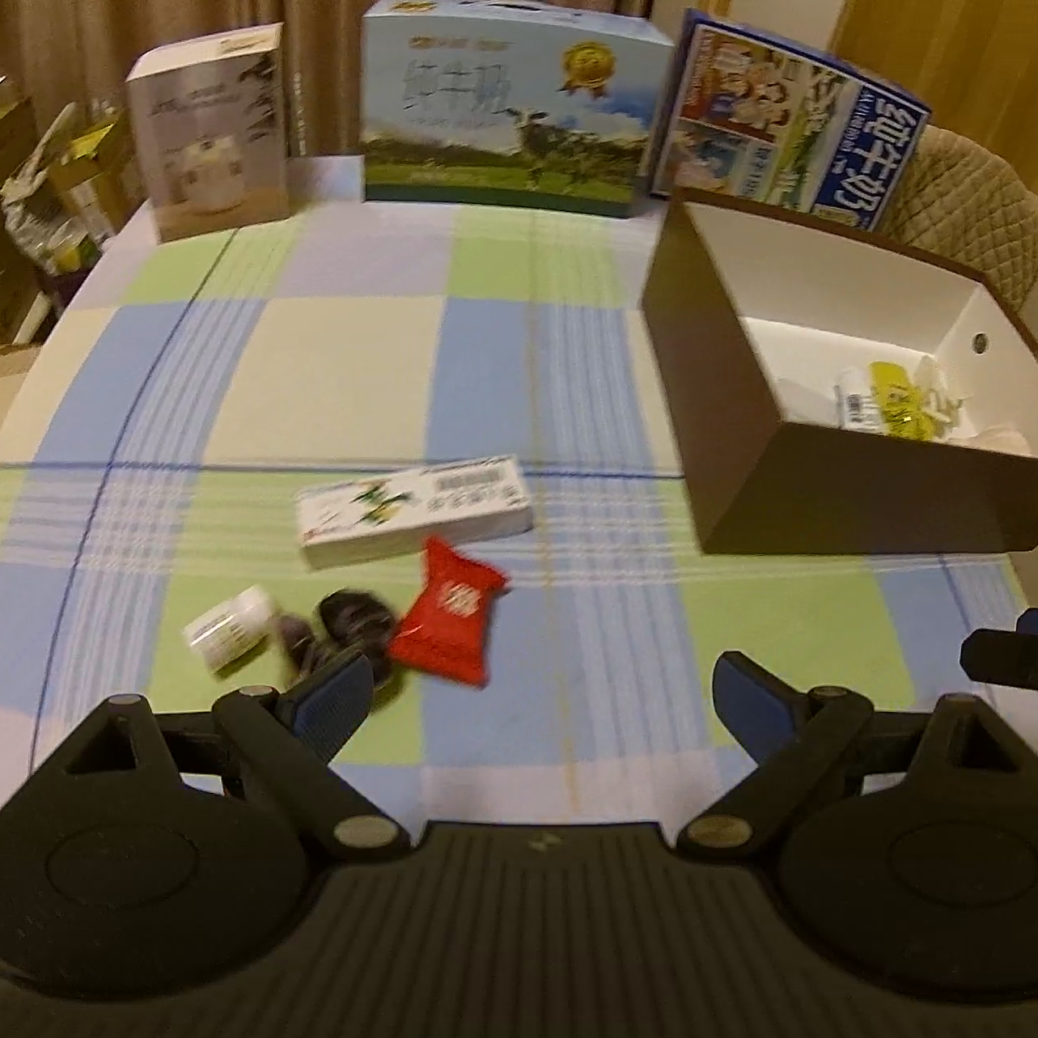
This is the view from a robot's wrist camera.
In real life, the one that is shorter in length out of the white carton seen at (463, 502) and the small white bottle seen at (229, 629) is the small white bottle.
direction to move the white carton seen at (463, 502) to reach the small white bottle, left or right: left
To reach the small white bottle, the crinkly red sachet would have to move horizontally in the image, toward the left.
